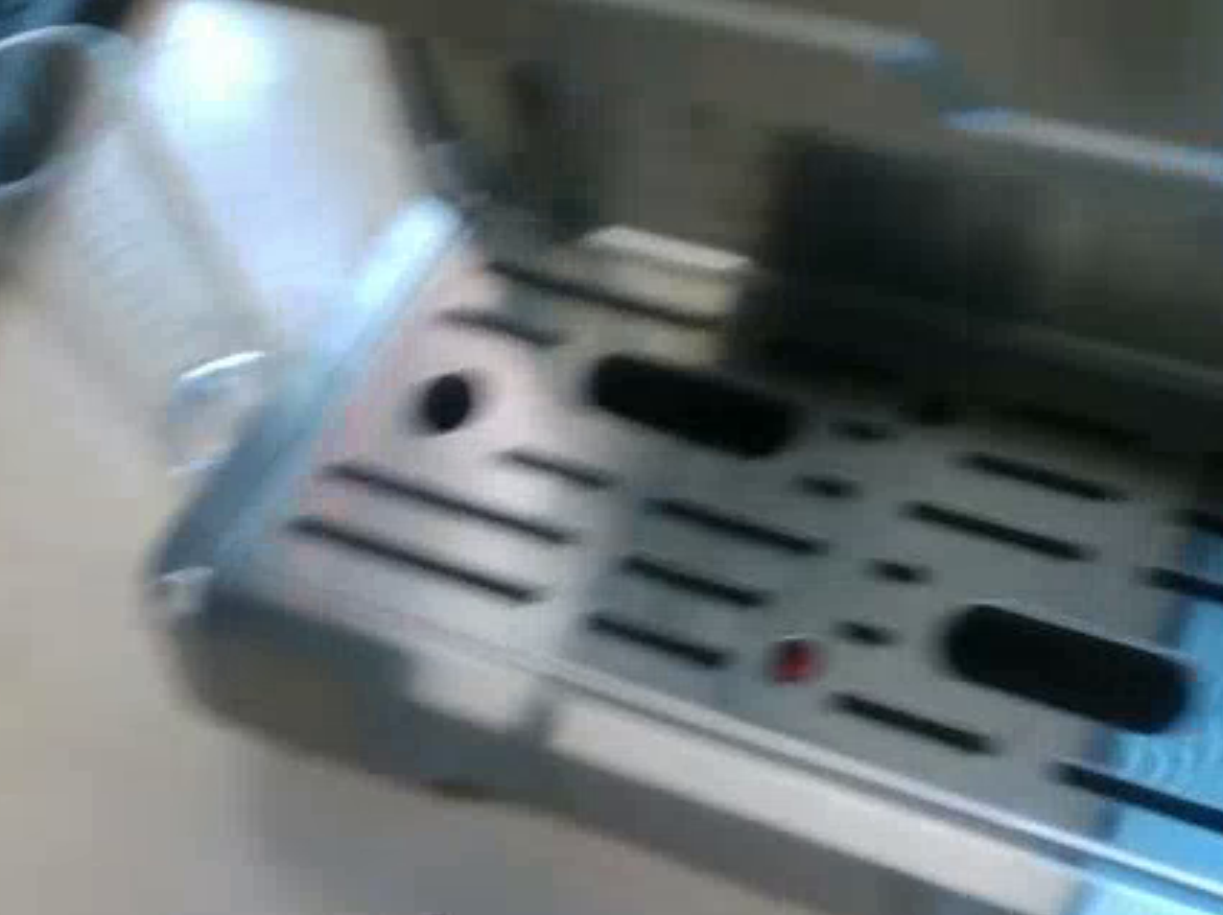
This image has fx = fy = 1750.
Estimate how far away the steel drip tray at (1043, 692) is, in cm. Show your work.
Actual size ≈ 12.2 cm
Edge pixels: (749, 879), (938, 372)
Size in the image = √((938 - 749)² + (879 - 372)²) = 541 px
Depth = focal length · actual size / size in the image = 1750 · 12.2 / 541 = 39.5 cm
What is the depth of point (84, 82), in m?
0.577
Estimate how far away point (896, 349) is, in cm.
40.7
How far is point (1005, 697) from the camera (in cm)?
35.7
